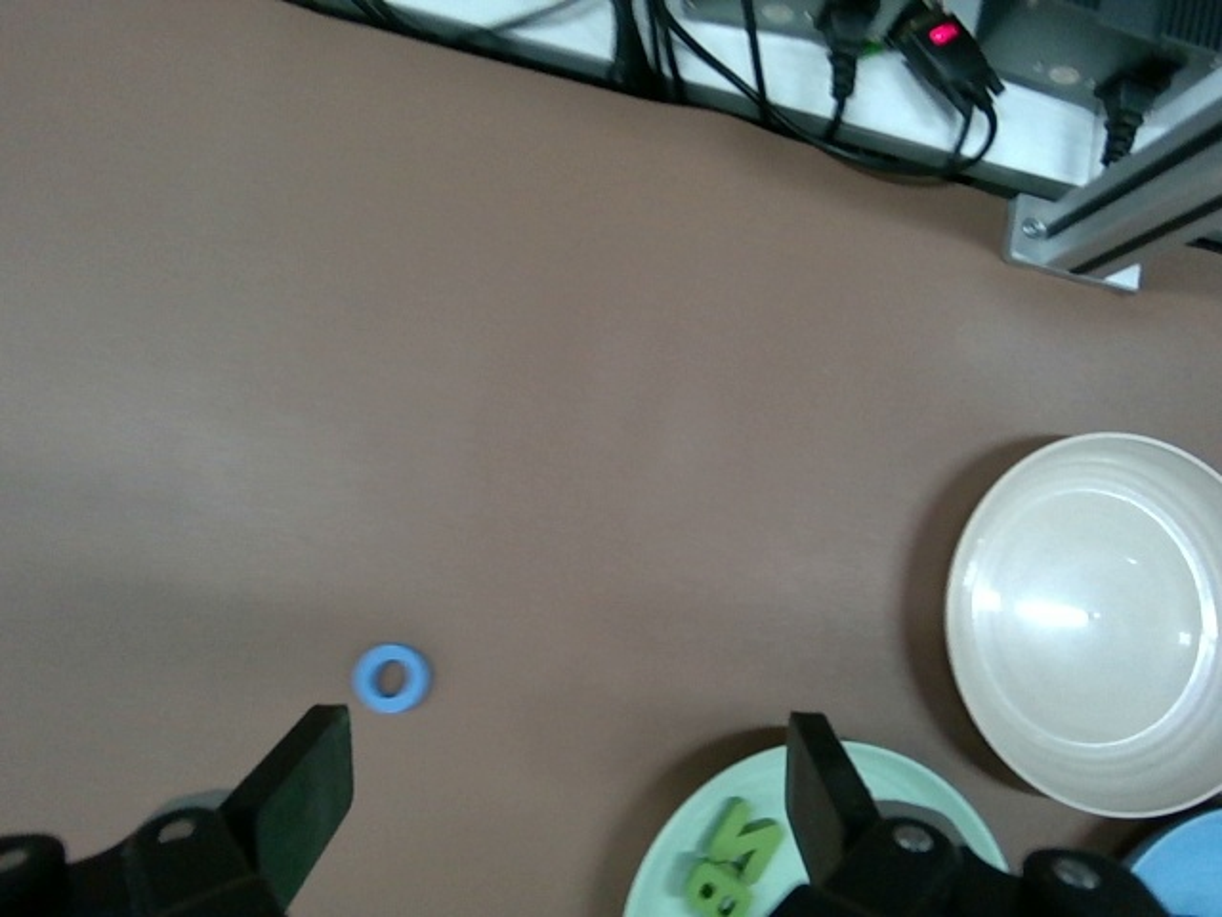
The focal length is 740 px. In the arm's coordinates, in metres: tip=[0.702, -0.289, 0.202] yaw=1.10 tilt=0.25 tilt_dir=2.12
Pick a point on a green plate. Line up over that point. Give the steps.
Green plate: pixel (892, 778)
Where the gripper would land: (543, 645)
Error right in the image: about 0.170 m
Error up in the image: about -0.069 m
Image right, in the arm's axes = (cos(yaw), sin(yaw)) = (cos(1.10), sin(1.10)) = (0.454, 0.891)
Image up, in the arm's axes = (-sin(yaw), cos(yaw)) = (-0.891, 0.454)
Move = error right * image right + error up * image up = 0.170 * (0.454, 0.891) + (-0.069) * (-0.891, 0.454) = (0.139, 0.120) m
New position = tip + move = (0.702, -0.289) + (0.139, 0.120) = (0.841, -0.169) m
Length of the move = sqrt(0.139^2 + 0.120^2) = 0.184 m
Lined up to begin with (within 0.02 m)? 0.184 >= 0.02, so no
